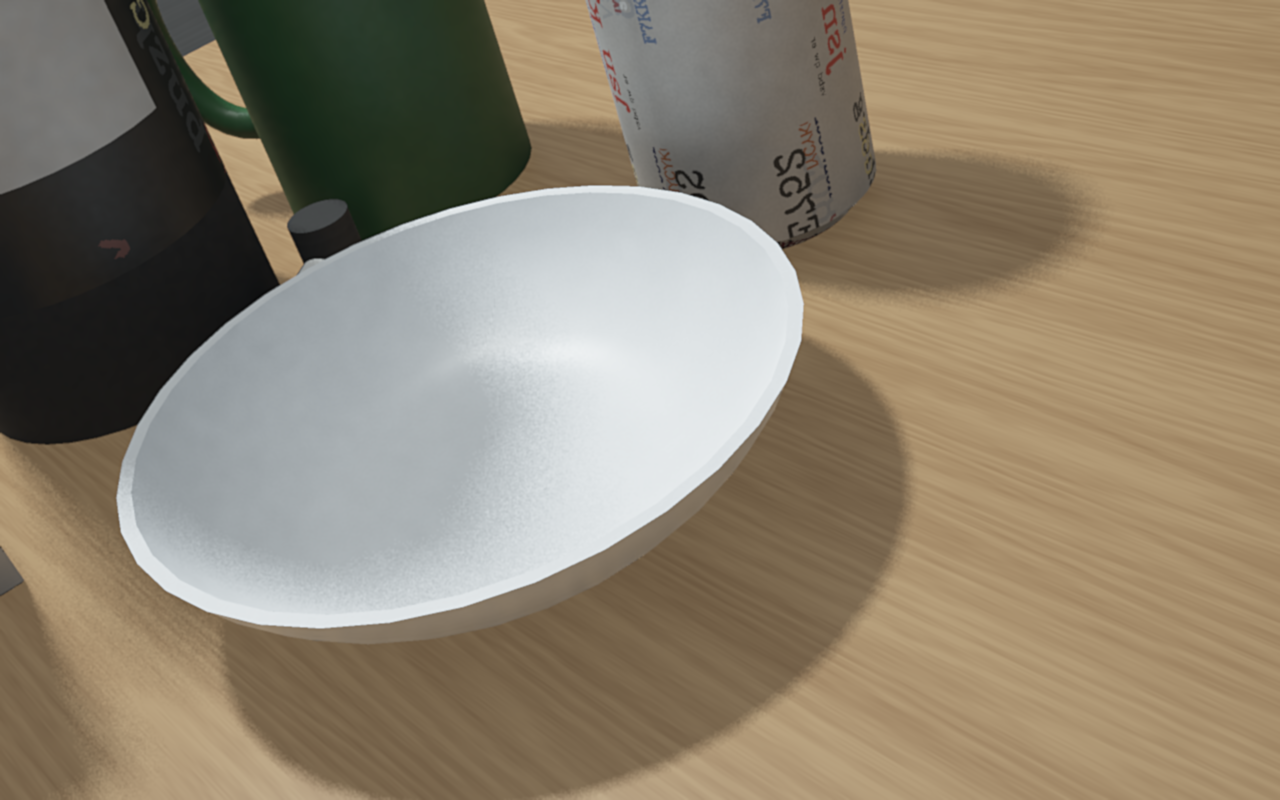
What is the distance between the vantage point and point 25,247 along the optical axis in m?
0.34

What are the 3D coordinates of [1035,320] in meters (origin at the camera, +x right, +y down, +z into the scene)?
(0.087, -0.018, 0.312)

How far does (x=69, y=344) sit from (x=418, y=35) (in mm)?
125

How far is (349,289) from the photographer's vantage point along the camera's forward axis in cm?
34.6

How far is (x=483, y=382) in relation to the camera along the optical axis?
0.34 metres

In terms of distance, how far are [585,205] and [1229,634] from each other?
0.18 m

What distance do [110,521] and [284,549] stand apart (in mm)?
66

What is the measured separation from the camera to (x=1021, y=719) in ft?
0.75

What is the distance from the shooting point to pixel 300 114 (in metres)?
0.40

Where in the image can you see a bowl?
[464,415]

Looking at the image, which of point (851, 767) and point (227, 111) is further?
point (227, 111)

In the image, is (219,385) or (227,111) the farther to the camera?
(227,111)

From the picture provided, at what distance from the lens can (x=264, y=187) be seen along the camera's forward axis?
477 millimetres

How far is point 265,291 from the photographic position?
15.56 inches

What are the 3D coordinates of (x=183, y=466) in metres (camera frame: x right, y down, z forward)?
(-0.098, 0.014, 0.305)

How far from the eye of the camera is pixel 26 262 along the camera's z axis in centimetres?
34.2

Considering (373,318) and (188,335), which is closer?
(373,318)

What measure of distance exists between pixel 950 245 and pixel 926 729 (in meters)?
0.15
